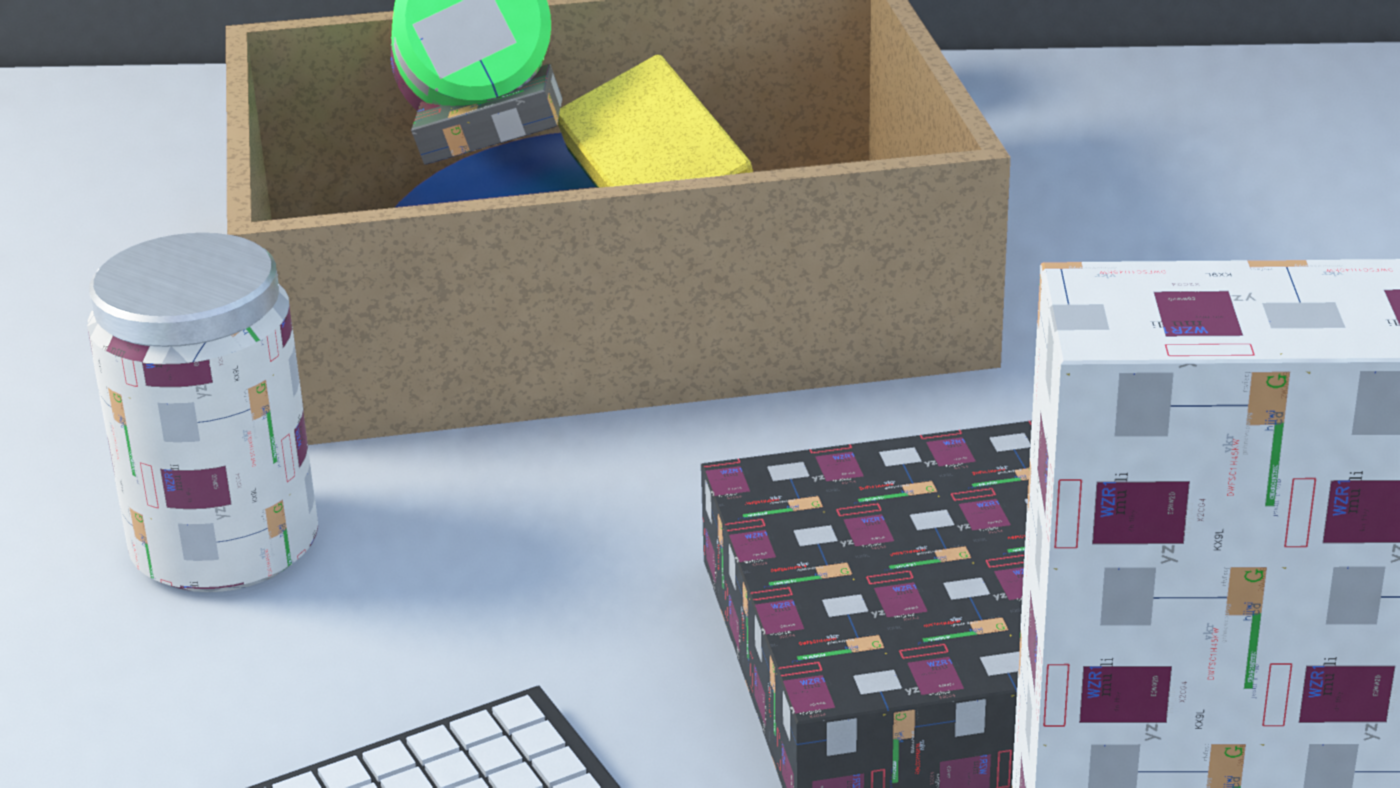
[request] For the sponge located at (647, 131) and the jar located at (203, 410), which is farther from the camera?
a: the sponge b: the jar
[reply] a
[request] distance from camera to the point at (649, 155)?
a: 568 millimeters b: 2705 millimeters c: 1240 millimeters d: 5901 millimeters
[reply] c
[request] Is the point at (21, 388) nearer the camera than the point at (1049, 341), or is it the reverse?
a: the point at (1049, 341) b: the point at (21, 388)
[reply] a
